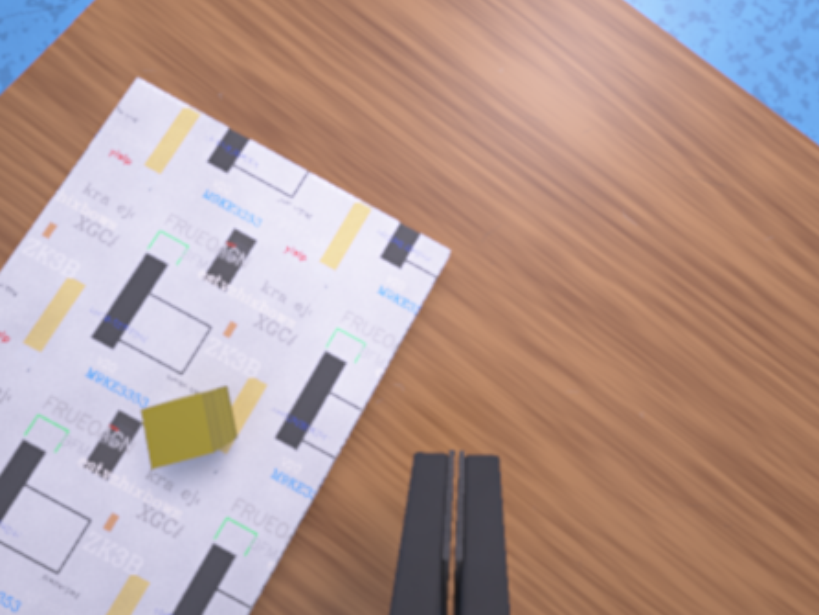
Input: Gripper tips nearest to the block at pixel (188, 426) or the book at pixel (169, 314)?
Output: block
Input: Left or right of the claw is the surface at (772, 89)?
Output: right
Input: Does pointing the jaws straight at the surface at (772, 89) require an upward or a downward shift in the gripper camera image?
Output: up
Input: What's the camera's distance to the surface at (298, 579) in mm? Digits only.
Output: 171
Input: How far are the pincers' tips from the surface at (219, 500) in mm? Digits only.
Output: 91
